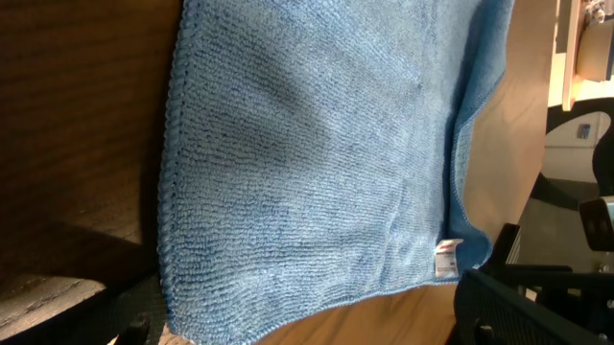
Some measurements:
what's the in-plane offset to the blue cloth at (x=331, y=91) from the tool tip's line
1. 1.1 centimeters right, 4.3 centimeters down
2. 1.1 centimeters right, 4.3 centimeters up
2.
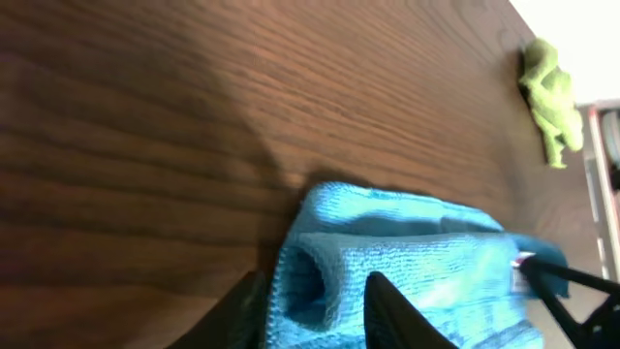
what's the in-plane offset to the small white tag at (x=519, y=287) from the tool tip's line
1. 18.2 centimeters left, 13.6 centimeters down
2. 18.2 centimeters right, 13.6 centimeters up
3. 18.2 centimeters left, 13.6 centimeters up
4. 18.2 centimeters right, 13.6 centimeters down
4.
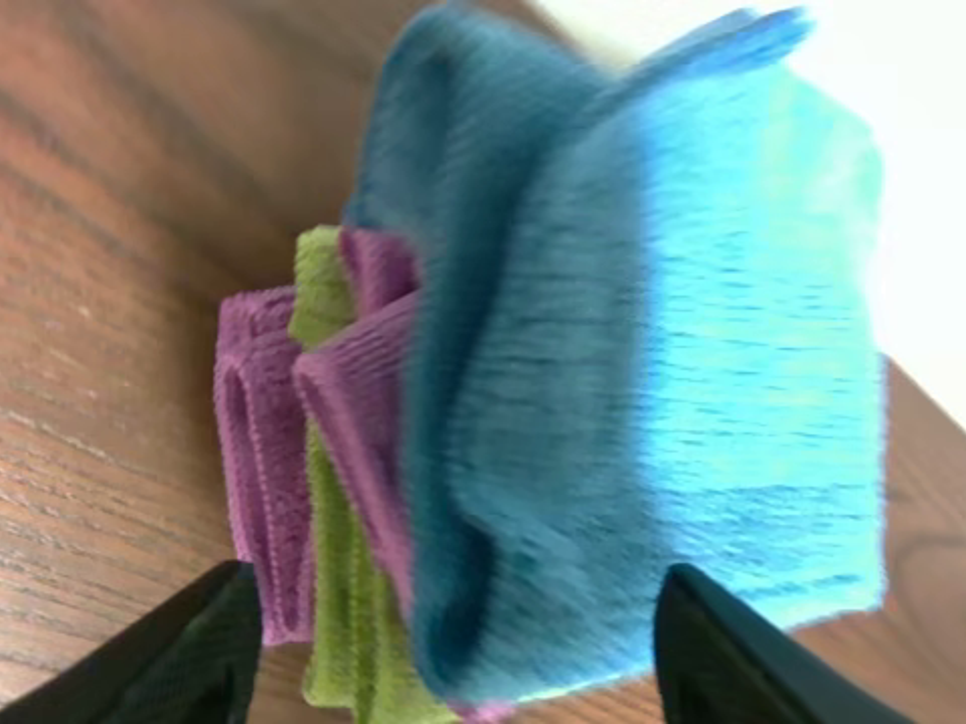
what's the in-plane offset to the blue cloth at (x=651, y=344) from the tool tip's line
1. 3.4 centimeters right, 2.6 centimeters down
2. 3.4 centimeters right, 2.6 centimeters up
3. 3.4 centimeters left, 2.6 centimeters up
4. 3.4 centimeters left, 2.6 centimeters down
2.
